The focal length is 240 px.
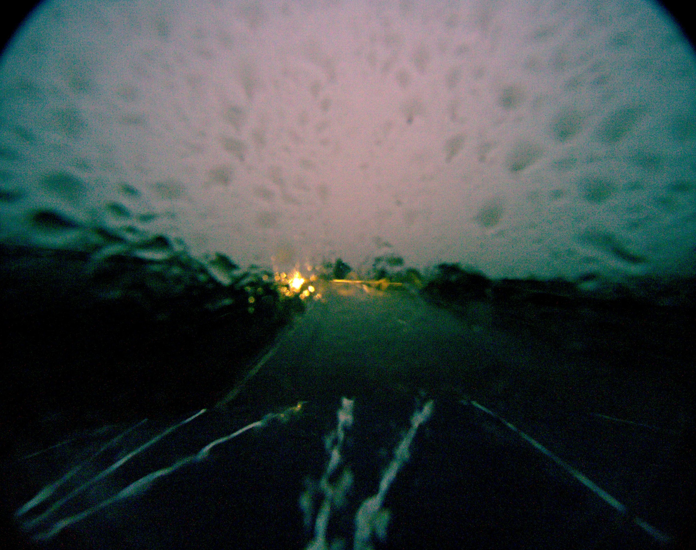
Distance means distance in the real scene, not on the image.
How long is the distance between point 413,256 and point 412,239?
0.20 metres

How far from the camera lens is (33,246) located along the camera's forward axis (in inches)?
968

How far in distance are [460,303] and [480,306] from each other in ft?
4.00

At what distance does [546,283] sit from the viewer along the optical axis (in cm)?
871

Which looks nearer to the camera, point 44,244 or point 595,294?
point 595,294

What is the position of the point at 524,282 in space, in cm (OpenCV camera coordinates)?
(695, 18, 968)

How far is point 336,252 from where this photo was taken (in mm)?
2957

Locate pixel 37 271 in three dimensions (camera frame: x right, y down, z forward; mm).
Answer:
(-4073, -83, 3196)

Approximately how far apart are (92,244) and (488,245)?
36.1 metres

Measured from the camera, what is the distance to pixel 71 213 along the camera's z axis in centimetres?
2364

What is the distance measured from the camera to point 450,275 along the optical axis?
85.9 ft

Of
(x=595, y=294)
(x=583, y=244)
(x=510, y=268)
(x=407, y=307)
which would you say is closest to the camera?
(x=583, y=244)

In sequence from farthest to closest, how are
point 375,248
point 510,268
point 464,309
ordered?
point 464,309 → point 375,248 → point 510,268

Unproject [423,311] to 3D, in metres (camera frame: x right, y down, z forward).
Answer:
(3.13, 1.45, 10.38)

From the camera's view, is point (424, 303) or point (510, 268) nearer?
point (510, 268)

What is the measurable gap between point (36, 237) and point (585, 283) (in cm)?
3961

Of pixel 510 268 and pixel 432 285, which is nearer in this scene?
pixel 510 268

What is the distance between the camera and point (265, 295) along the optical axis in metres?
12.4

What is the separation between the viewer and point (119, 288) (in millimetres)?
4310

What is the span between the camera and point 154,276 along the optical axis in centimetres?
519

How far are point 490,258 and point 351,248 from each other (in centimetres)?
151

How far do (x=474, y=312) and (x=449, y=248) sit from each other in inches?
334

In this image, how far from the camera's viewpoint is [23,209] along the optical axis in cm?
2228
